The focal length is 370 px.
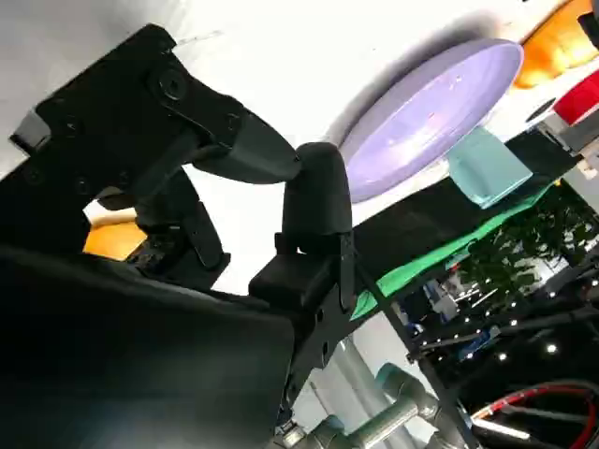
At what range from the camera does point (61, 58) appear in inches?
5.03

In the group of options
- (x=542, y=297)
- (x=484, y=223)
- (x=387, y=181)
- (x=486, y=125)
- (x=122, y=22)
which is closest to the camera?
(x=122, y=22)

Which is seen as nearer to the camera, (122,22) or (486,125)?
(122,22)

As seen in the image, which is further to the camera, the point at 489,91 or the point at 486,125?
the point at 486,125

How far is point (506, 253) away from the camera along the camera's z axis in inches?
154.63

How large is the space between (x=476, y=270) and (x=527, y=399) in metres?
1.95

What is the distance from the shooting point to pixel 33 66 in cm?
12.5

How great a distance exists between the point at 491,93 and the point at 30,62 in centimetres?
37.1

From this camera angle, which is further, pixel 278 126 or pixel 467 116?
pixel 467 116

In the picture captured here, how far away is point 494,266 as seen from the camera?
157.93 inches

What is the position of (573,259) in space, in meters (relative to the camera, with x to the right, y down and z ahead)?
(2.836, 0.331, 3.766)

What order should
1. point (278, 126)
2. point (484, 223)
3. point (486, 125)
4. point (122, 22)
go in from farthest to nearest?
point (484, 223) > point (486, 125) > point (278, 126) > point (122, 22)

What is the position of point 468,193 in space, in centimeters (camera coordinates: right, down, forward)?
(23.1, -4.8, 50.2)

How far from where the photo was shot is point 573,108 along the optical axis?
67.7 centimetres

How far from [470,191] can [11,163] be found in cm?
49.6

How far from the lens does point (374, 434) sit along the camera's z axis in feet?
4.02

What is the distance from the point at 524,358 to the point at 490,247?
1.70 meters

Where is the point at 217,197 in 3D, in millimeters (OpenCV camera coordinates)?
(-60, -22, 271)

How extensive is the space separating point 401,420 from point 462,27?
134.3cm

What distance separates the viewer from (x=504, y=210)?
3.311 ft

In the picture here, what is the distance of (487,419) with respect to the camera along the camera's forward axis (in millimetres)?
4845

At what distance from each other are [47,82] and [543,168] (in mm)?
1211

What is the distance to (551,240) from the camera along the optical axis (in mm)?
3749
